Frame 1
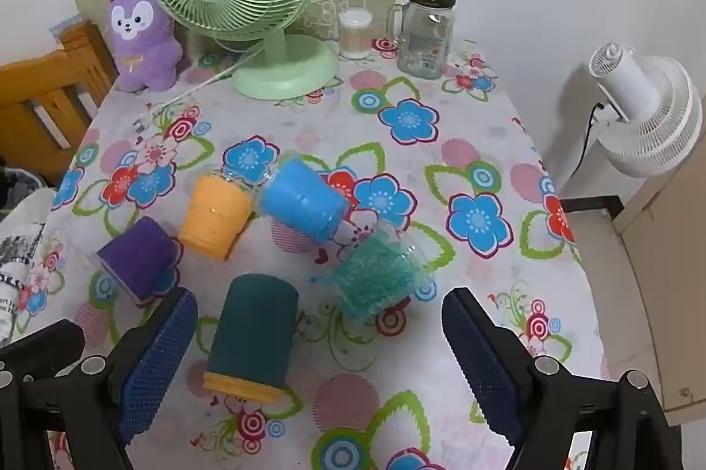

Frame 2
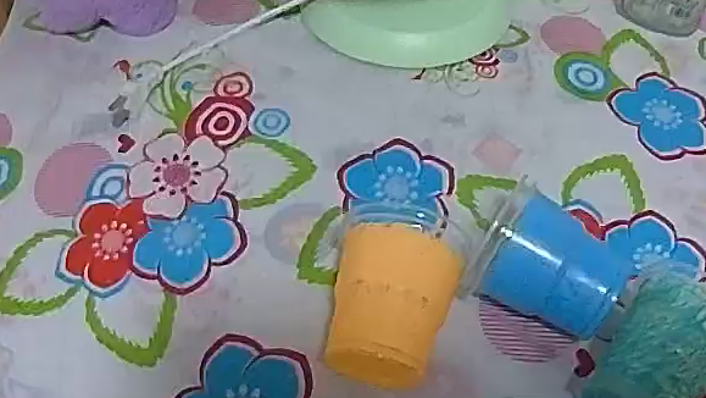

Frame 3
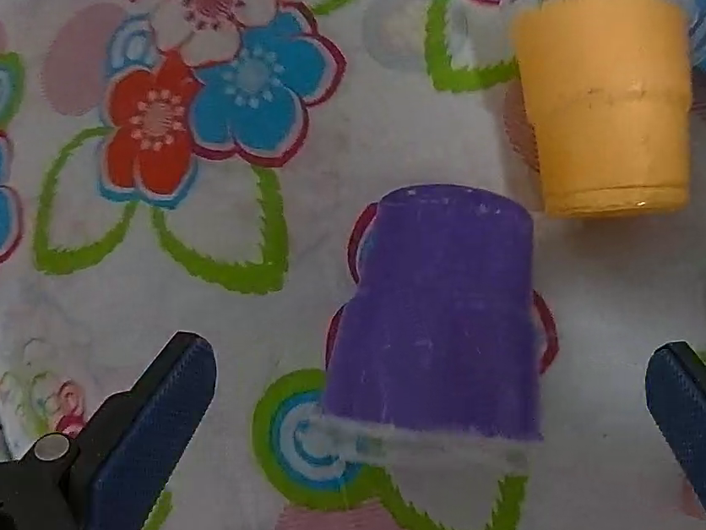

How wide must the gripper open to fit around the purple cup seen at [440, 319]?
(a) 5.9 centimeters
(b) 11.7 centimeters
(a) 5.9 centimeters
